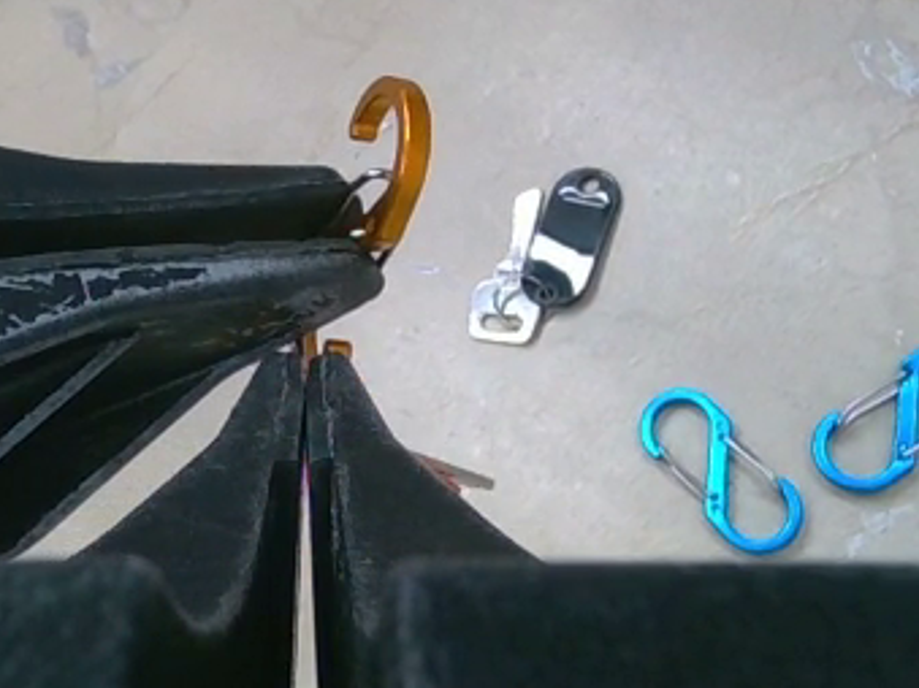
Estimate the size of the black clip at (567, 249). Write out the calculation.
True size ≈ 4.9 cm
Edge pixels: (546, 308), (597, 168)
Size in pixels = sqrt((597 - 546)^2 + (308 - 168)^2) = 149 px
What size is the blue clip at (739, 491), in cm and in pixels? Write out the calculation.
True size ≈ 5.1 cm
Edge pixels: (653, 399), (786, 542)
Size in pixels = sqrt((786 - 653)^2 + (542 - 399)^2) = 195 px
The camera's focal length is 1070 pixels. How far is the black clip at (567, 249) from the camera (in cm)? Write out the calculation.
Depth = focal length * true size / size in pixels = 1070 * 4.9 / 149 = 35.2 cm
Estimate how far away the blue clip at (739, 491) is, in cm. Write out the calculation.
Depth = focal length * true size / size in pixels = 1070 * 5.1 / 195 = 28.0 cm
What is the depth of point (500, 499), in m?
0.321
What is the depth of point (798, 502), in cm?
27.7
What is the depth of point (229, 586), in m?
0.071
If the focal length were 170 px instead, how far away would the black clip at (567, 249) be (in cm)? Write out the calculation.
Depth = focal length * true size / size in pixels = 170 * 4.9 / 149 = 5.6 cm
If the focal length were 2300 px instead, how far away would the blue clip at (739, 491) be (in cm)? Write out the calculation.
Depth = focal length * true size / size in pixels = 2300 * 5.1 / 195 = 60.2 cm
